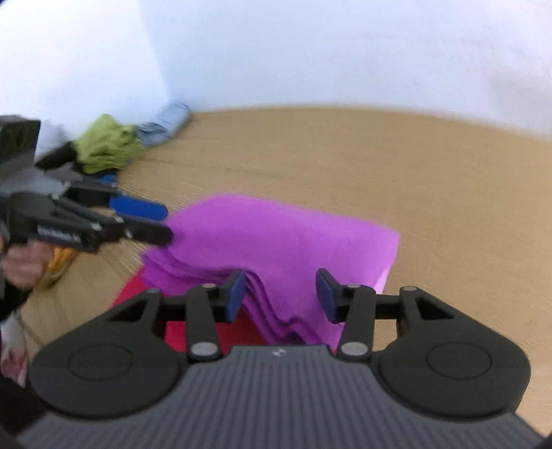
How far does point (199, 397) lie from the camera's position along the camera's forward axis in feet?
0.146

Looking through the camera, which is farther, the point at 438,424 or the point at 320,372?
the point at 320,372

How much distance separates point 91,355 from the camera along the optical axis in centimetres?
5.0

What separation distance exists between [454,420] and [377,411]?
0.018 meters

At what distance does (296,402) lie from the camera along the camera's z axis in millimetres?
45

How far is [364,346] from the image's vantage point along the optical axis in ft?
0.203

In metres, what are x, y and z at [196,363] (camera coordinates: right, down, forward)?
(-0.021, 0.031, 0.055)

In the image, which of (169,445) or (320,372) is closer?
(169,445)

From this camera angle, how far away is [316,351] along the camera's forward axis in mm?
61

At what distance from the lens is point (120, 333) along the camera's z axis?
6.1cm

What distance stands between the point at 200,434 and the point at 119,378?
26 millimetres

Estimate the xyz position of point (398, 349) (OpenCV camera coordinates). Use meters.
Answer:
(0.031, 0.029, 0.058)

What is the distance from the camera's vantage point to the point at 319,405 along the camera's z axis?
43 millimetres

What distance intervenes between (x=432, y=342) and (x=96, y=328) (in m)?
0.100

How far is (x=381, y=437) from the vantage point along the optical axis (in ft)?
0.111
